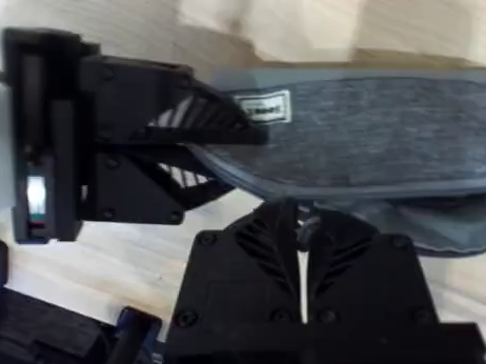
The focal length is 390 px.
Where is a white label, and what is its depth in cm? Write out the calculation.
Pixel: (267, 108)
Edge pixels: (262, 94), (265, 122)
Span in the image = √((265 − 262)² + (122 − 94)²) = 28 px
Real span ≈ 1.7 cm
Distance from the camera = focal length × real span / span in the image = 390 × 1.7 / 28 = 23.7 cm
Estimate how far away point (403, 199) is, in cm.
23.0
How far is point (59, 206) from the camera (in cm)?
18.4
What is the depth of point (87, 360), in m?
1.341
